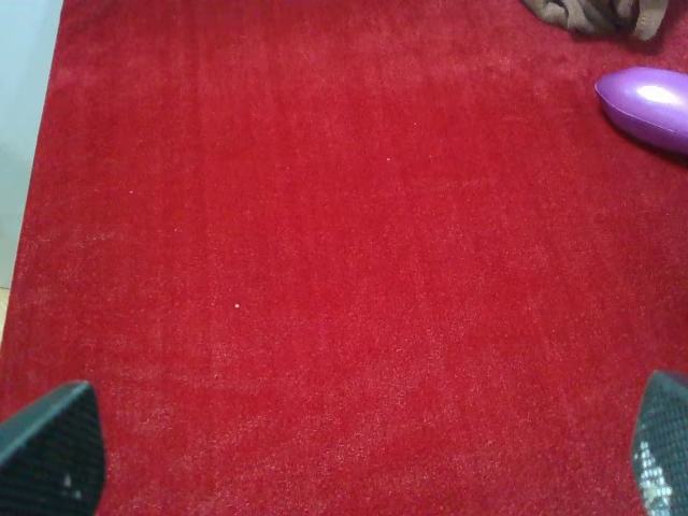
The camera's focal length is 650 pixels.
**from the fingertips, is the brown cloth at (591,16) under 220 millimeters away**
No

